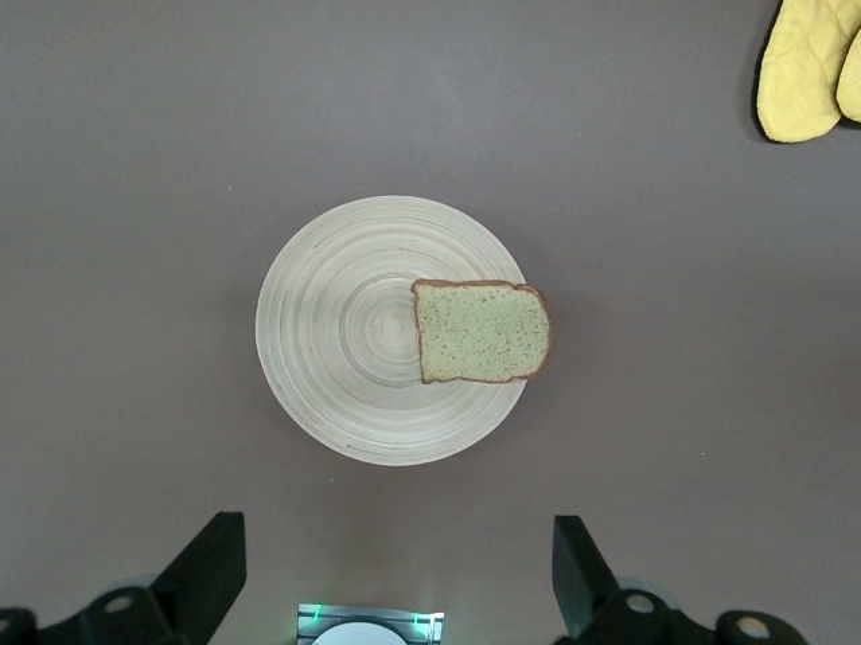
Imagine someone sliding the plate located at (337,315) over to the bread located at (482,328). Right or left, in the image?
right

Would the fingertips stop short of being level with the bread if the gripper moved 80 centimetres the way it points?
no

